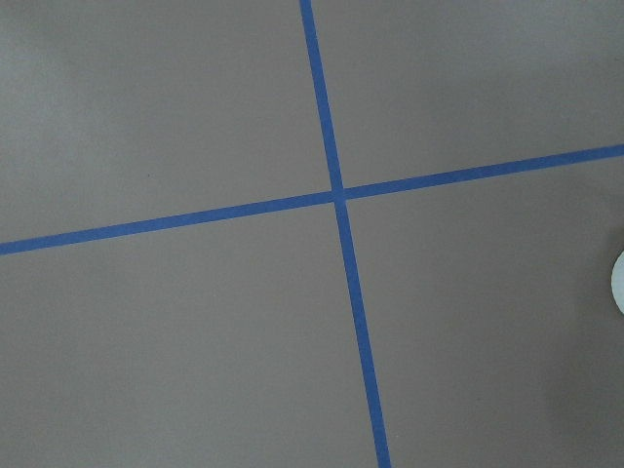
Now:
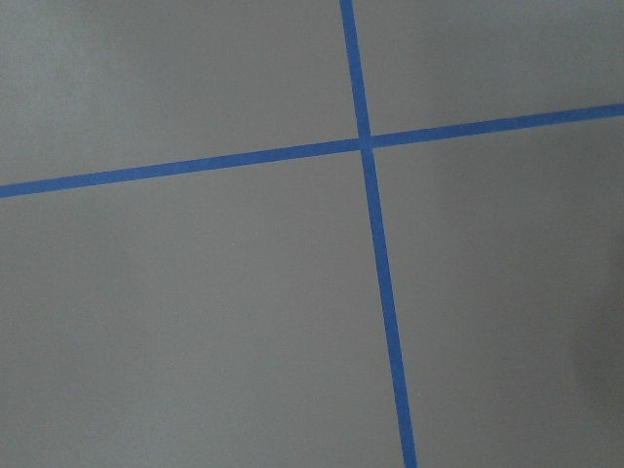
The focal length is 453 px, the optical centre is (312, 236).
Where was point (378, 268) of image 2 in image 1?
[354, 314]
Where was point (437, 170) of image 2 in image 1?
[406, 218]
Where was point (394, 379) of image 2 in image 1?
[372, 421]
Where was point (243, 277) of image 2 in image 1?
[225, 326]
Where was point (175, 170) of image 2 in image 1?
[158, 225]
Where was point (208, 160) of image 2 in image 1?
[189, 215]
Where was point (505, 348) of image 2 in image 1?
[477, 387]
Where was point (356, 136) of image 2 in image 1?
[329, 189]
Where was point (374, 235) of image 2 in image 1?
[350, 282]
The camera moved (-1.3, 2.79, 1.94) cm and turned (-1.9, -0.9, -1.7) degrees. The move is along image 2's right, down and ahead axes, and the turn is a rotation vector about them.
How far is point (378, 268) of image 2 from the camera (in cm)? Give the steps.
Match in image 1: (354, 314)
Lens distortion: small
With the camera's turn undone = (354, 314) rotated by (1.9, 0.9, 1.7) degrees = (359, 300)
Shift in y = 300 - 268 = 32 px
Pixels from centre = 300 - 236 = 64 px
Depth = (focal length * move down - pixels from centre * move ahead) / shift = (453 * 2.79 - 64 * 1.94) / 32 = (1263.87 - 124.16) / 32 = 1139.71 / 32 = 35.6 cm
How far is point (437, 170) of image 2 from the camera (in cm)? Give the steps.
Match in image 1: (406, 218)
Lens distortion: small
With the camera's turn undone = (406, 218) rotated by (1.9, 0.9, 1.7) degrees = (414, 206)
Shift in y = 206 - 170 = 36 px
Pixels from centre = 206 - 236 = -30 px
Depth = (focal length * move down - pixels from centre * move ahead) / shift = (453 * 2.79 - (-30) * 1.94) / 36 = (1263.87 - (-58.2)) / 36 = 1322.07 / 36 = 36.7 cm
